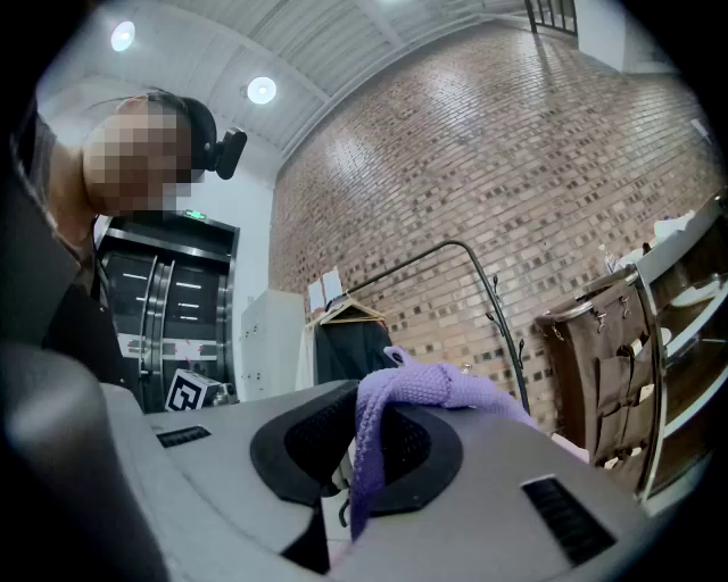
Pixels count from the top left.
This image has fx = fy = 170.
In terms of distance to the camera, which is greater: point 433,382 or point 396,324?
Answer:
I'd go with point 396,324.
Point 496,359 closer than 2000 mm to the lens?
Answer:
Yes.
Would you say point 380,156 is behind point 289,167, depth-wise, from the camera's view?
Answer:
No.
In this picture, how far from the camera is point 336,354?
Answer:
It's roughly 903 mm from the lens.
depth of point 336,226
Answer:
Estimated at 1653 mm.
